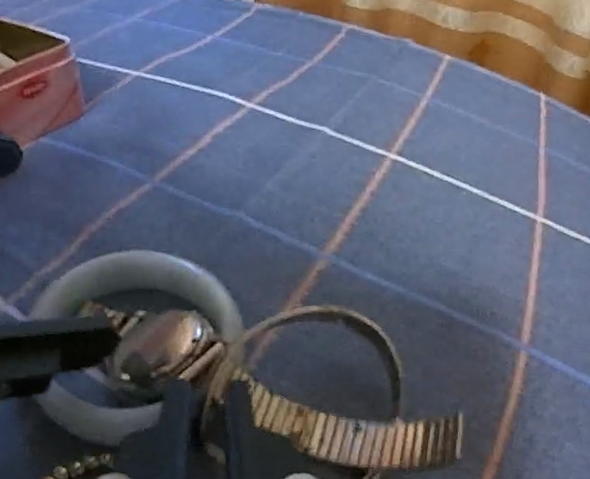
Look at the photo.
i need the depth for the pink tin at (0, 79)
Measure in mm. 206 mm
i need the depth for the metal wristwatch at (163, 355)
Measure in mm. 133 mm
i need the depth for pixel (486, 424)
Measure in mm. 146 mm
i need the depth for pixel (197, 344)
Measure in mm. 135 mm
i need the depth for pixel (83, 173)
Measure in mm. 219 mm
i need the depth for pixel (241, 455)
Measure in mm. 85 mm
